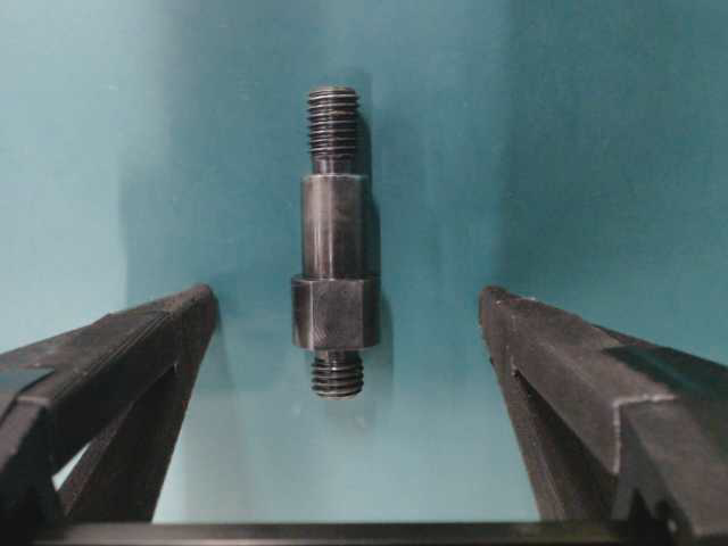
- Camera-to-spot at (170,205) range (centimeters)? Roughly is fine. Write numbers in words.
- sixteen centimetres
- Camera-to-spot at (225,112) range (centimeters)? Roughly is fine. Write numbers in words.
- sixteen centimetres
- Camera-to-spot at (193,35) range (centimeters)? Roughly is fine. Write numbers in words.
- sixteen centimetres
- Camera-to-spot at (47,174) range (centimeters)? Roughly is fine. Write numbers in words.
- sixteen centimetres
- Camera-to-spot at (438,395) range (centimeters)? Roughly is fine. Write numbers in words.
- eighteen centimetres
